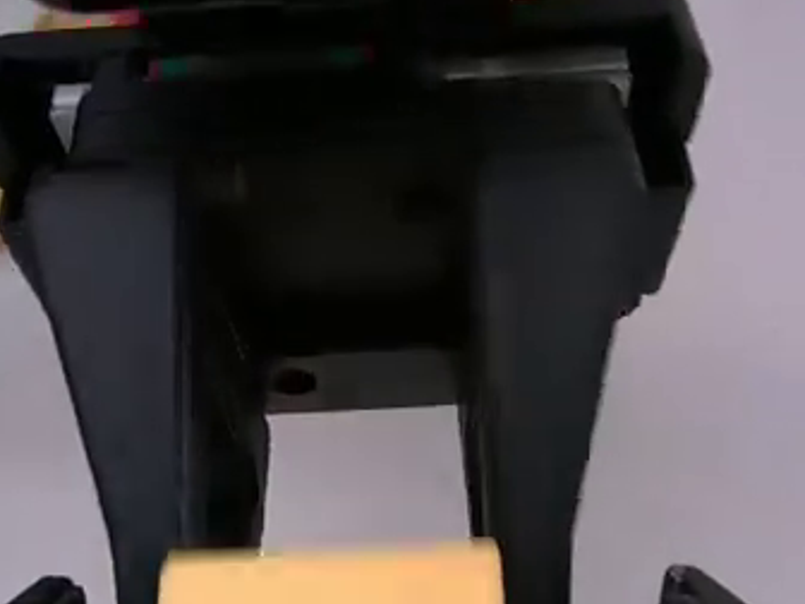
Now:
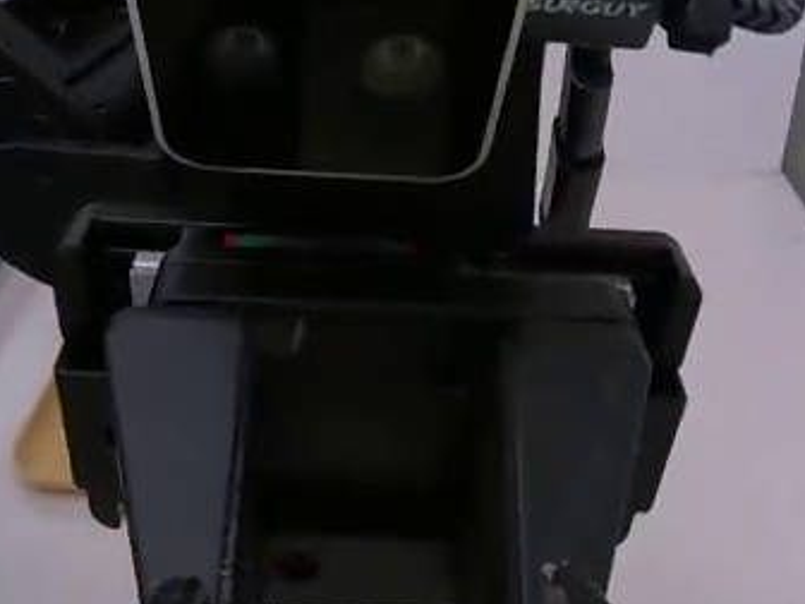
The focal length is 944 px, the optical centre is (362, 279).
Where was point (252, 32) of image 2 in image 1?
moved
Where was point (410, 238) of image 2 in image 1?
moved
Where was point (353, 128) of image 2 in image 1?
moved
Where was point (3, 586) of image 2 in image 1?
out of view
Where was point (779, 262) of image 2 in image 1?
out of view
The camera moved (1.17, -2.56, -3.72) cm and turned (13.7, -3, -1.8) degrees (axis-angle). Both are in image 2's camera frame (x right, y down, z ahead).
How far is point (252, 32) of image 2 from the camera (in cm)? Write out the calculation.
Same point in image 1: it moved, so can't triangulate
Depth: about 11.2 cm
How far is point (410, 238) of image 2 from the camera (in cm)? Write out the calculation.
Same point in image 1: it moved, so can't triangulate
Depth: about 15.4 cm
